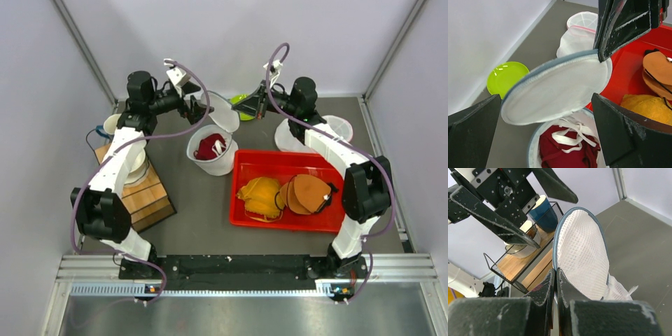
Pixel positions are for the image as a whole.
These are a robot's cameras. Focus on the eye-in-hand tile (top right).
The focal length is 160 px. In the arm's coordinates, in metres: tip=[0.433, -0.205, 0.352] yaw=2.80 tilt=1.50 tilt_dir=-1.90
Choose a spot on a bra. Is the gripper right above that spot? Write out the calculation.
Bra: at (568, 152)
Spot straight below the gripper: (561, 150)
Offset right in the picture ≈ 0.015 m
Offset up in the picture ≈ -0.003 m
Picture right, in the arm's axes = (cos(yaw), sin(yaw)) = (cos(2.80), sin(2.80)) = (-0.942, 0.335)
Picture up, in the arm's axes = (-sin(yaw), cos(yaw)) = (-0.335, -0.942)
Move = offset right × picture right + offset up × picture up = 0.015 × (-0.942, 0.335) + (-0.003) × (-0.335, -0.942) = (-0.013, 0.008) m
New position = tip + move = (0.433, -0.205) + (-0.013, 0.008) = (0.420, -0.197) m
Length of the move = √((-0.013)² + 0.008²) = 0.015 m
Lined up (within 0.02 m)? 0.015 < 0.02, so yes
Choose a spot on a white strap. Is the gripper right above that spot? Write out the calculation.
White strap: at (579, 129)
Spot straight below the gripper: (561, 150)
Offset right in the picture ≈ 0.042 m
Offset up in the picture ≈ 0.041 m
Picture right, in the arm's axes = (cos(yaw), sin(yaw)) = (cos(2.80), sin(2.80)) = (-0.942, 0.335)
Picture up, in the arm's axes = (-sin(yaw), cos(yaw)) = (-0.335, -0.942)
Move = offset right × picture right + offset up × picture up = 0.042 × (-0.942, 0.335) + 0.041 × (-0.335, -0.942) = (-0.053, -0.025) m
New position = tip + move = (0.433, -0.205) + (-0.053, -0.025) = (0.380, -0.230) m
Length of the move = √((-0.053)² + (-0.025)²) = 0.059 m
Lined up (within 0.02 m)? 0.059 ≥ 0.02, so no
